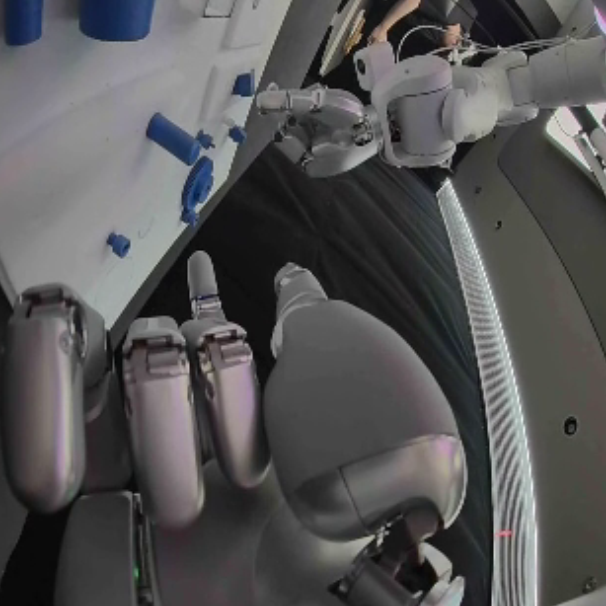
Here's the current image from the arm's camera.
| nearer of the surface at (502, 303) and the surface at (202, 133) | The surface at (202, 133). |
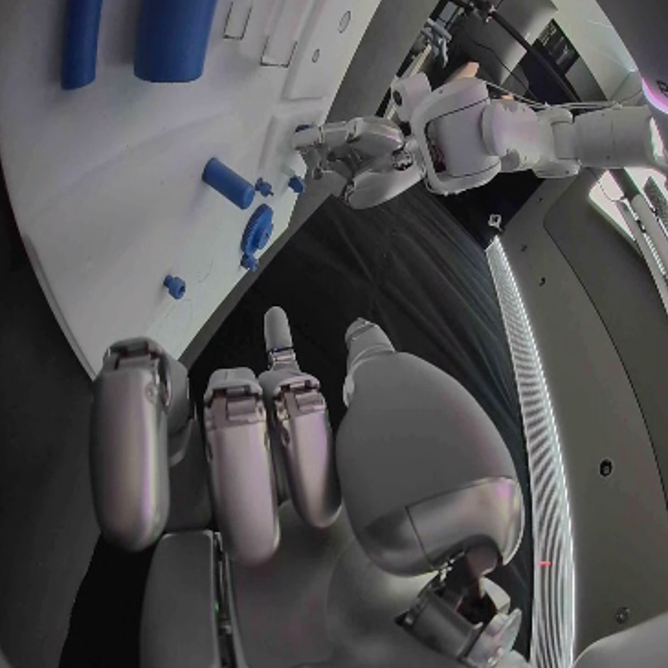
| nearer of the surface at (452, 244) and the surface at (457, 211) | The surface at (452, 244). |
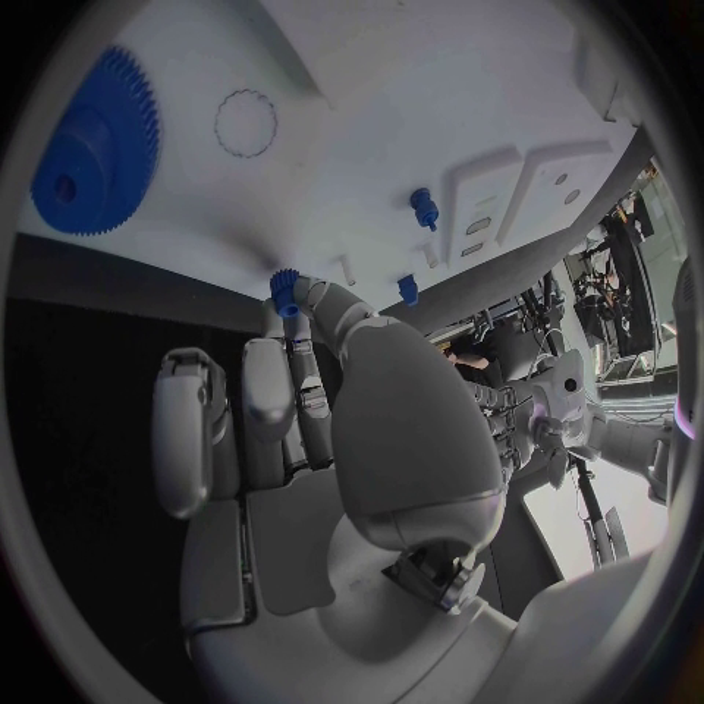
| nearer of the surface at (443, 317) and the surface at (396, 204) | The surface at (396, 204). |
